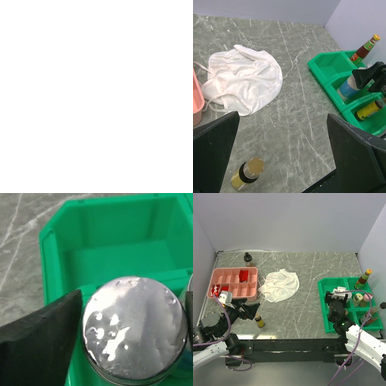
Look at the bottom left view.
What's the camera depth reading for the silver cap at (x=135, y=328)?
about 0.12 m
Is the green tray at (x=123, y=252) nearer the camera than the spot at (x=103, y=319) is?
no
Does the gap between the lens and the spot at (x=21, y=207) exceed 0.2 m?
yes
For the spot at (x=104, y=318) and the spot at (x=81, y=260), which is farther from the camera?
the spot at (x=81, y=260)
